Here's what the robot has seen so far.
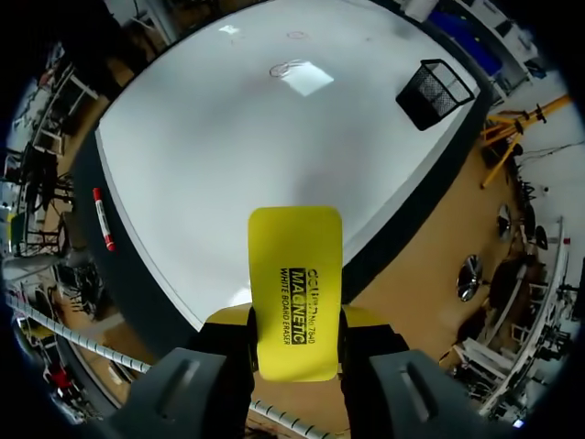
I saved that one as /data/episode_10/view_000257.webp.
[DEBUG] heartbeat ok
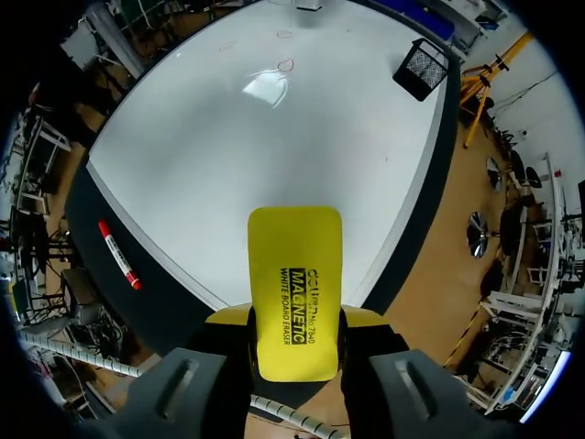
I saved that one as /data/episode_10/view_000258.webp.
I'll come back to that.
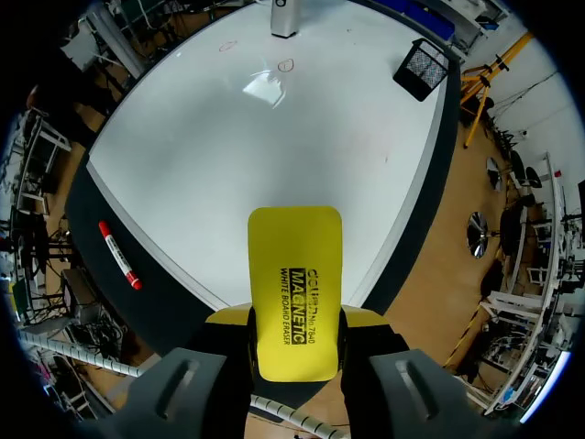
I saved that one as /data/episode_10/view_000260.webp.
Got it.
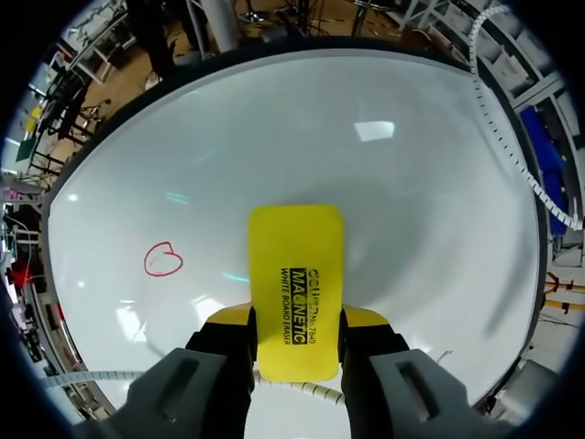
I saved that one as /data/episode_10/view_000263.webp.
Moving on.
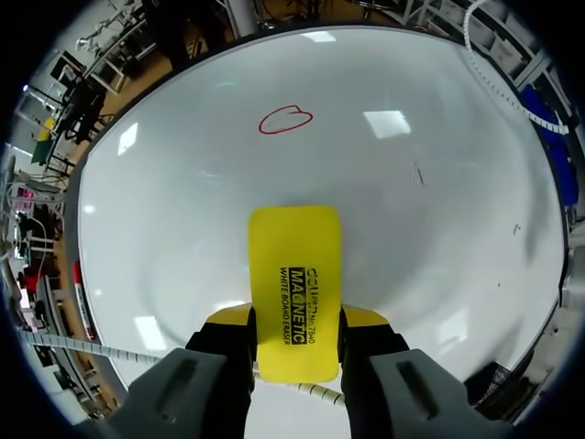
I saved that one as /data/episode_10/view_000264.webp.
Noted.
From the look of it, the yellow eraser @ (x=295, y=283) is 8.8 cm from the camera.
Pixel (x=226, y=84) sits 15.6 cm from the camera.
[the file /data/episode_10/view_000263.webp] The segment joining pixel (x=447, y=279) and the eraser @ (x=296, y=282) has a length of 12.9 cm.
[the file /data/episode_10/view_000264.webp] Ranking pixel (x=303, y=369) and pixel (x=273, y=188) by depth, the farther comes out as pixel (x=273, y=188).
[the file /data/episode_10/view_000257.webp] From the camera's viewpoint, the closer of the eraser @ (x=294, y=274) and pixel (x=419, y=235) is the eraser @ (x=294, y=274).
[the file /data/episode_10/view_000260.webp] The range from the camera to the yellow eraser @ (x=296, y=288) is 9.1 cm.
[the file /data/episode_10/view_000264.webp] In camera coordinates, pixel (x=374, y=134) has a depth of 13.1 cm.
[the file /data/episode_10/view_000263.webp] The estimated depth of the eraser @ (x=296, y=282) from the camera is 8.7 cm.
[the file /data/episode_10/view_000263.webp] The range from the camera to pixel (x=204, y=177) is 12.6 cm.
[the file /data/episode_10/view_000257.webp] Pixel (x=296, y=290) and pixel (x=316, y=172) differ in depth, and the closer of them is pixel (x=296, y=290).
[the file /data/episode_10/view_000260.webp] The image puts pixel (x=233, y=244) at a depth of 21.4 cm.
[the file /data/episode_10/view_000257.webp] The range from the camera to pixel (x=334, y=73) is 24.1 cm.
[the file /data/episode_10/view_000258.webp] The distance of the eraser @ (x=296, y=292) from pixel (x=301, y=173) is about 16.3 cm.
